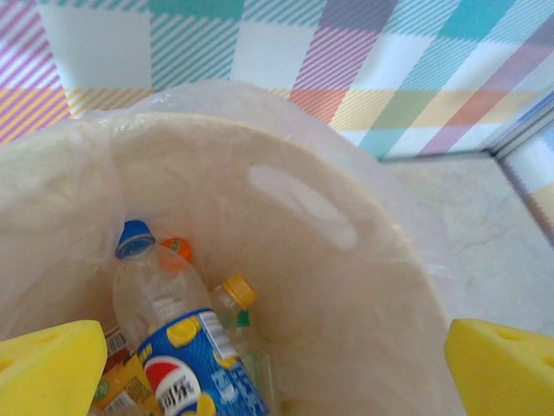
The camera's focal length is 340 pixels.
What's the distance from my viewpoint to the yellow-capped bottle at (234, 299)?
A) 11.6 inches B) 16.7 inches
A) 11.6 inches
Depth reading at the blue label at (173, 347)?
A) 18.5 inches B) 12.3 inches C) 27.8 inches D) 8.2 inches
D) 8.2 inches
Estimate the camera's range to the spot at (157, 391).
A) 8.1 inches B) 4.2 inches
A) 8.1 inches
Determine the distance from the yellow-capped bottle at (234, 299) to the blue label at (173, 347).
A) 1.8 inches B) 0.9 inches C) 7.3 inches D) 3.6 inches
D) 3.6 inches
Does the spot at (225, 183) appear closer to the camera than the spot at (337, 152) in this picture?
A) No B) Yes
A) No
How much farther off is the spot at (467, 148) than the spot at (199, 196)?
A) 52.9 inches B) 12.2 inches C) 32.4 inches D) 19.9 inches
D) 19.9 inches
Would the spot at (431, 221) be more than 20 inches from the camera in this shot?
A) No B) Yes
A) No
